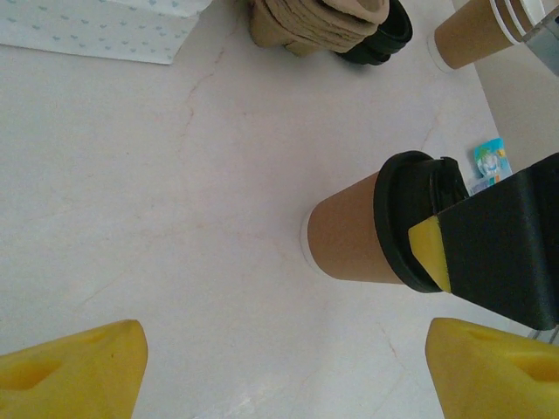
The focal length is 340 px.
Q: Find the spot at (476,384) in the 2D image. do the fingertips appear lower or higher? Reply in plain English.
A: In the 2D image, the fingertips appear higher than the spot at (476,384).
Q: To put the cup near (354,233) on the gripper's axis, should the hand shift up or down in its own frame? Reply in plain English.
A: In the end effector's frame, the vertical direction toward the cup near (354,233) is down.
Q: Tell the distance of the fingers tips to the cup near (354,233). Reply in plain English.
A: The gap between the jaw tips and the cup near (354,233) is about 0.134 metres.
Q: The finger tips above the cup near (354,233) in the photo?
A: No.
